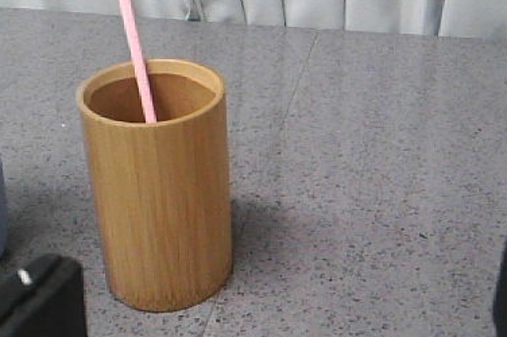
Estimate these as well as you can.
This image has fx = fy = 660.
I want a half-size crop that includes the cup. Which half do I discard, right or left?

Right

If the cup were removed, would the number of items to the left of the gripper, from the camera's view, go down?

Yes

